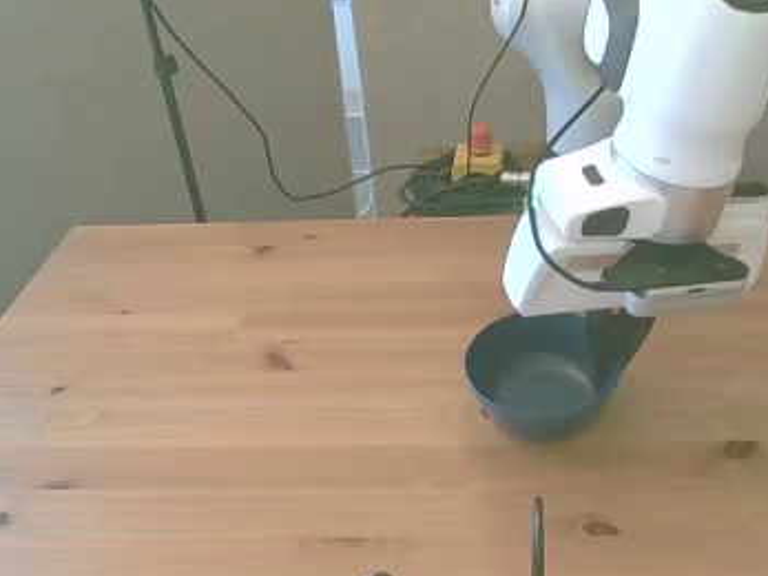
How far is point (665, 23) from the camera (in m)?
0.502
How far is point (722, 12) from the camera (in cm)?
48.2
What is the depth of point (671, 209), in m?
0.557
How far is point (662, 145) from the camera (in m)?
0.537
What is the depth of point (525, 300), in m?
0.605
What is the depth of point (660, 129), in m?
0.530
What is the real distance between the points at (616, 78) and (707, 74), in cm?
8.2
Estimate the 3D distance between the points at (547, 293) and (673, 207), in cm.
10.8
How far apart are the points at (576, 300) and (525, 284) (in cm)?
4.9
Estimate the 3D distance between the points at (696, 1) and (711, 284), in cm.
23.7
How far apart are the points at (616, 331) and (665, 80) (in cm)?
22.1
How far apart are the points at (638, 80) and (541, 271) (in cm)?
13.9
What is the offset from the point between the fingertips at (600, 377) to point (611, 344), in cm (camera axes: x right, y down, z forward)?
0.2, -3.1, -4.2
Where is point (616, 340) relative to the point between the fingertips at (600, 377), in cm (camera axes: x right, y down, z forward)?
0.5, -3.4, -4.4
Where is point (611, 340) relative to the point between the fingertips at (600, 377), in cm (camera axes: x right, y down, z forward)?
0.1, -3.4, -4.5
